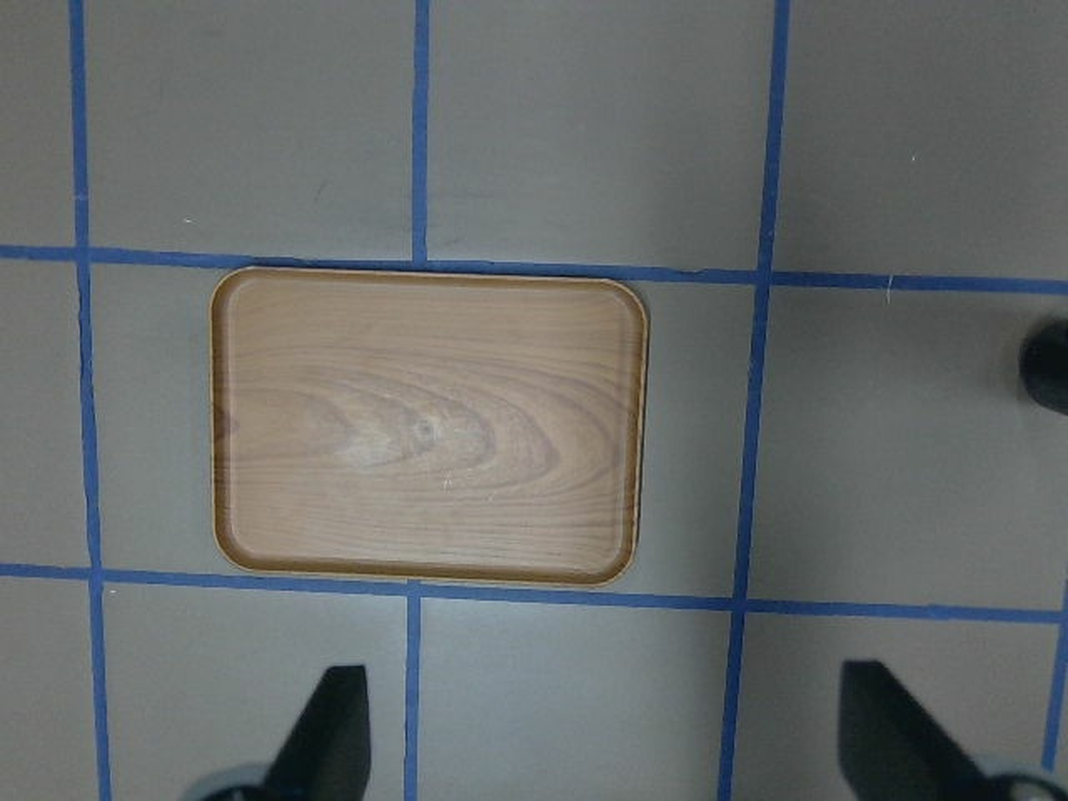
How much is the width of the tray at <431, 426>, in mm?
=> I'd put it at 221 millimeters.
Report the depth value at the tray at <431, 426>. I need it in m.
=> Close to 0.56 meters.
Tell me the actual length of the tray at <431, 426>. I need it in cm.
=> Somewhere around 31 centimeters.
